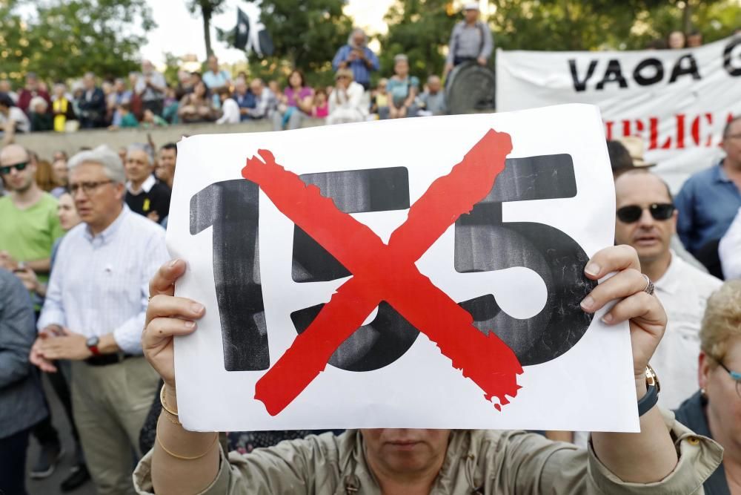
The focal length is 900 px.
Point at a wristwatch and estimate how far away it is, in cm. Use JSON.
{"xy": [650, 392], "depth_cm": 88.7}
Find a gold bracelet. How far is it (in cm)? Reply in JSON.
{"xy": [184, 456], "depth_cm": 93.1}
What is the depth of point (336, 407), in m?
0.882
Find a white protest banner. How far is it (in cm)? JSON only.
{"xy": [404, 283], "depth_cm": 86.6}
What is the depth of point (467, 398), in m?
0.869
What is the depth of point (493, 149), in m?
0.876
